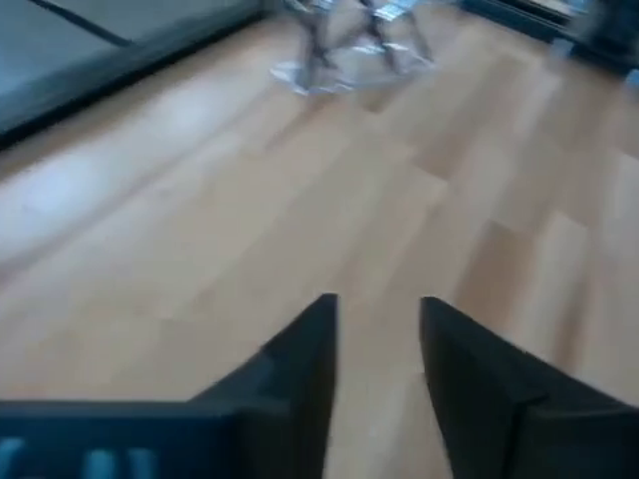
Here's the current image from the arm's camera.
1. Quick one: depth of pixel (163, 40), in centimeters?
41.9
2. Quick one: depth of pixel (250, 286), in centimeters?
27.0
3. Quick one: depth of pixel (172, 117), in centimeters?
36.6
